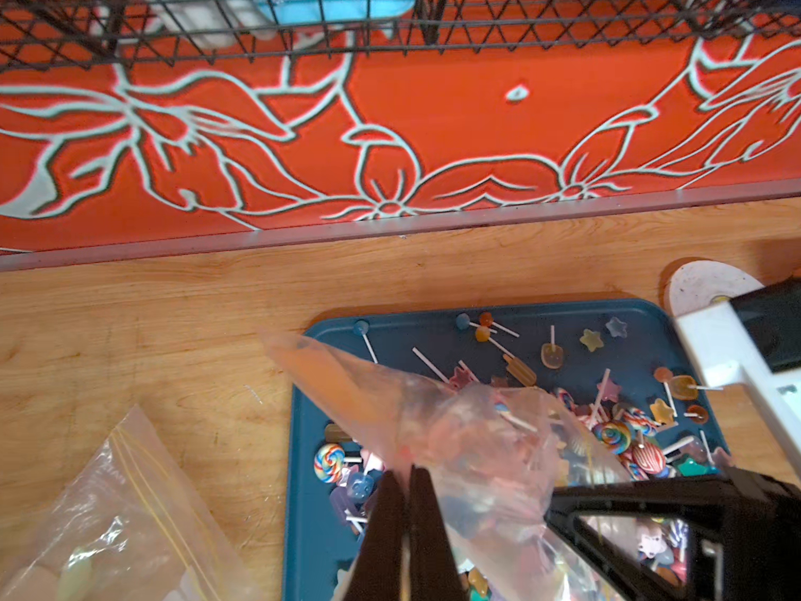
Q: If I wanted my jaws lined up with the tray seen at column 321, row 547, how far would I slide sideways?
A: 6.2 cm to the left to line up with the tray seen at column 321, row 547.
Q: left/right distance from the fingertips to the tape roll
A: Best guess: 32.9 cm to the right.
Q: Using the camera on my hand, how far up or down is the ziploc bag seen at column 130, row 549 from where I point?
A: Nudge it 20.6 cm down.
Q: Suppose you drive the end effector forward by 6 cm. Would you still come up short of the tray seen at column 321, row 547?
A: yes
Q: is the ziploc bag seen at column 130, row 549 on the gripper's right side
A: no
